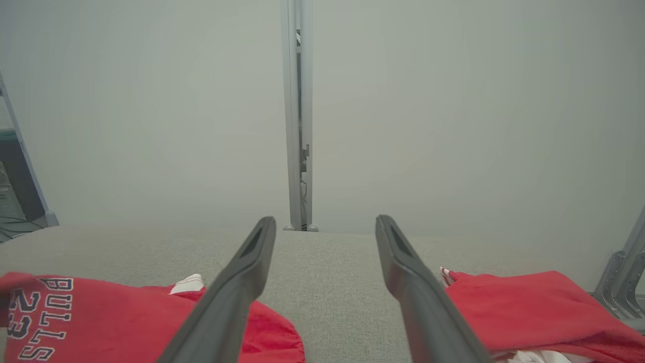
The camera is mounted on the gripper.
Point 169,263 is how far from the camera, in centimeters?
Approximately 37.5 centimeters.

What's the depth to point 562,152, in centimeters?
Approximately 65.1 centimeters.

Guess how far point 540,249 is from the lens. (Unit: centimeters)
Approximately 74.0 centimeters.

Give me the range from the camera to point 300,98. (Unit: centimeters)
Approximately 70.0 centimeters.

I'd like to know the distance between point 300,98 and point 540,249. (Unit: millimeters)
Approximately 857 millimeters.

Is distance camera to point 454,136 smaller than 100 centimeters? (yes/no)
Yes.

